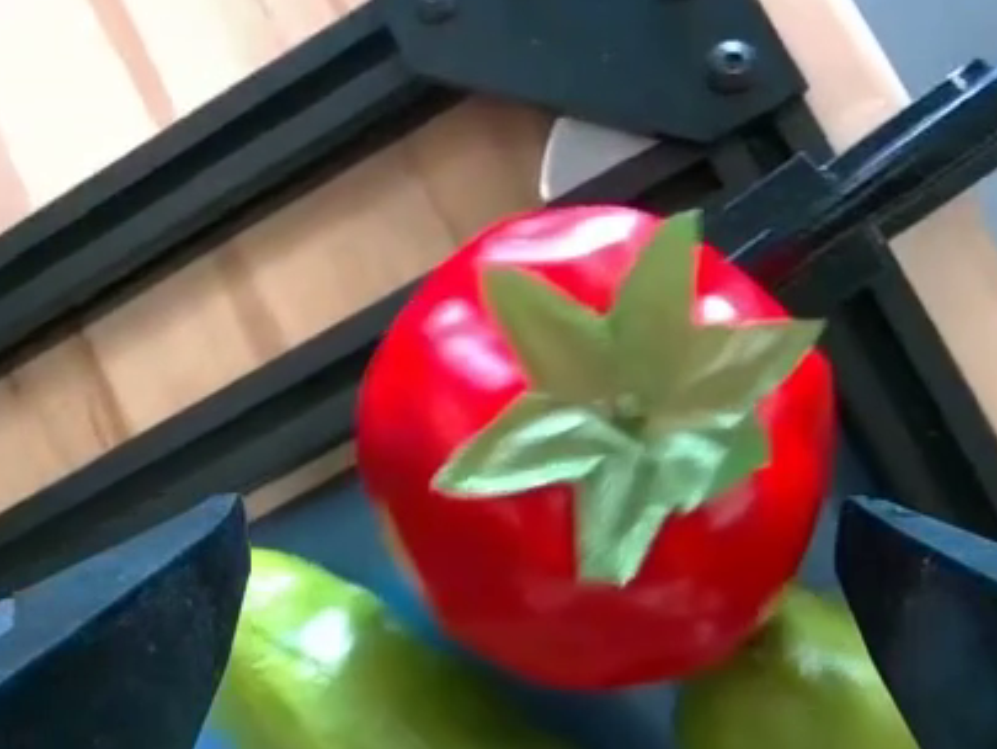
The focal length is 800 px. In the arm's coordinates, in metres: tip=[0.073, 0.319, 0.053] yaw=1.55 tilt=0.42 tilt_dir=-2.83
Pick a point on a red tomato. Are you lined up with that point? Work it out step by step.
Red tomato: at (584, 634)
Going straight down, the gripper lands at: (548, 532)
Offset right in the picture ~ 0.005 m
Offset up in the picture ~ -0.012 m
Picture right, in the arm's axes = (cos(yaw), sin(yaw)) = (cos(1.55), sin(1.55)) = (0.021, 1.000)
Picture up, in the arm's axes = (-sin(yaw), cos(yaw)) = (-1.000, 0.021)
Move = offset right * picture right + offset up * picture up = 0.005 * (0.021, 1.000) + (-0.012) * (-1.000, 0.021) = (0.012, 0.005) m
Target = tip + move = (0.073, 0.319) + (0.012, 0.005) = (0.085, 0.324) m
Distance to move = sqrt(0.012**2 + 0.005**2) = 0.013 m
Lined up (within 0.02 m)? 0.013 < 0.02, so yes
